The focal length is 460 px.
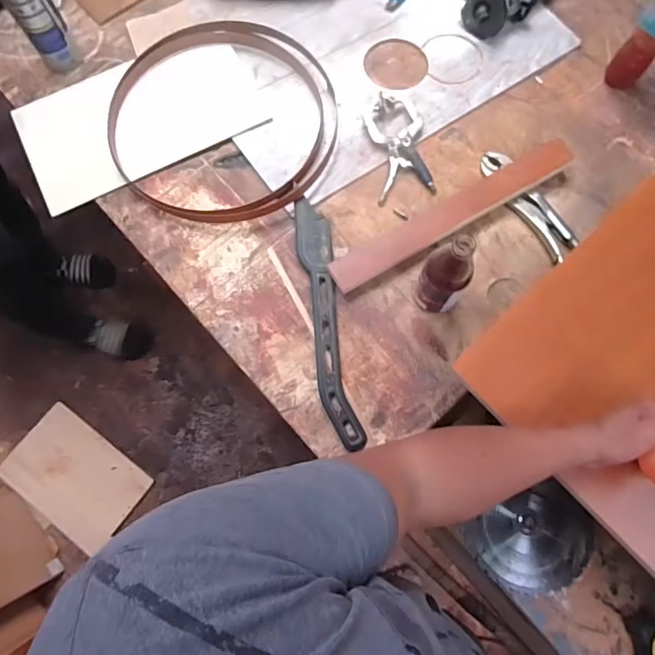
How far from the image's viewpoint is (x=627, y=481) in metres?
0.532

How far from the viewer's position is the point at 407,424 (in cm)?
63.5

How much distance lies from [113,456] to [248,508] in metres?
1.320

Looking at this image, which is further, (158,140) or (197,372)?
(197,372)

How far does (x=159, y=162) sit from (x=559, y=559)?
0.983m

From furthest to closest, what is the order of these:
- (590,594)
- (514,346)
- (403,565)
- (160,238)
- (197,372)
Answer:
(197,372), (403,565), (590,594), (160,238), (514,346)

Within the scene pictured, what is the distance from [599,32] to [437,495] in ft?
2.946

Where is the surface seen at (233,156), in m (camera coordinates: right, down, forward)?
(-0.154, -0.282, 0.766)

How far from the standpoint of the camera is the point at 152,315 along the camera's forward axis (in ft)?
5.458

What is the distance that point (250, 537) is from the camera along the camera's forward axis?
0.230 meters

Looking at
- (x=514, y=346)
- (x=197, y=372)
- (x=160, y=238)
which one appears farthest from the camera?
(x=197, y=372)

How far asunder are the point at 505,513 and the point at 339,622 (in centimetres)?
75.2

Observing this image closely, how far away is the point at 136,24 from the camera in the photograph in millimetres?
829

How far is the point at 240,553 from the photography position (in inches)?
8.62

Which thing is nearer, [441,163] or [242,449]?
[441,163]

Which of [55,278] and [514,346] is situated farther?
[55,278]

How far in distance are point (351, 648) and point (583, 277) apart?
0.560m

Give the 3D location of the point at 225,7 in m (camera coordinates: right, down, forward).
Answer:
(-0.184, -0.580, 0.843)

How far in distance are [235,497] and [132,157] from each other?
0.664 metres

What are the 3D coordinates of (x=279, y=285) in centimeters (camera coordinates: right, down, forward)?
(-7.2, -6.3, 69.7)

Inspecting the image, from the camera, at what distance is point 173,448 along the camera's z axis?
1.407m

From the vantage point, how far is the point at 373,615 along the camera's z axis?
0.243 meters

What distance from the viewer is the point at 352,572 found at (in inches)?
11.03
